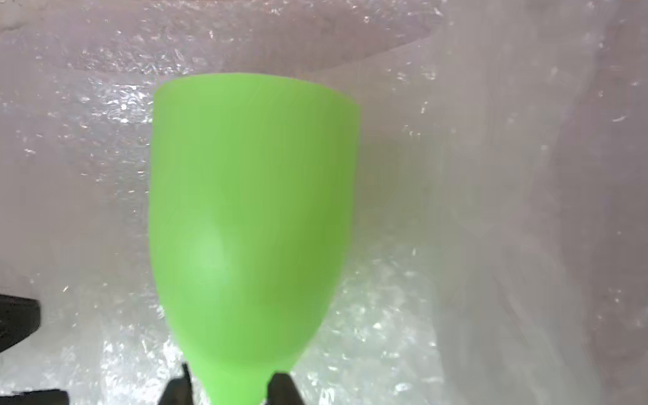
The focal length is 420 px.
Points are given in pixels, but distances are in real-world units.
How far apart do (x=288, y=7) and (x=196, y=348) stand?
0.19 metres

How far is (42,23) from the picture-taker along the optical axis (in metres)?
0.27

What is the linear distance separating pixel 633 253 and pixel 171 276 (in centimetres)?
19.0

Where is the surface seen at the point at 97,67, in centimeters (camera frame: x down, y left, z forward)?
(-8.5, 15.2, 25.4)

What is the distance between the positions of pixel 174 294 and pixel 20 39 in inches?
10.28

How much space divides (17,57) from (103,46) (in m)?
0.08

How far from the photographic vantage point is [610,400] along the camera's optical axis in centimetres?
20.6

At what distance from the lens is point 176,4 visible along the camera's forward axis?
9.93 inches

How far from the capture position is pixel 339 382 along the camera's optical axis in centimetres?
21.5

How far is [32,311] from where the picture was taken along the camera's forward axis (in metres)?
0.17

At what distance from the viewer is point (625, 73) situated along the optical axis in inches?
8.64

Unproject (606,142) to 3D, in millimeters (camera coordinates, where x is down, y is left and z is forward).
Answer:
(-26, -118, 217)

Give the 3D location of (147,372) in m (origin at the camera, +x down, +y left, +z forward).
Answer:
(0.089, 0.099, 0.224)

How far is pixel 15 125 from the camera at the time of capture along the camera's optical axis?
25.8 centimetres

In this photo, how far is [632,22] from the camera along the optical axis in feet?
0.73

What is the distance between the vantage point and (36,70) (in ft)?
0.85

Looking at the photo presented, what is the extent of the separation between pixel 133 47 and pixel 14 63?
0.10 meters
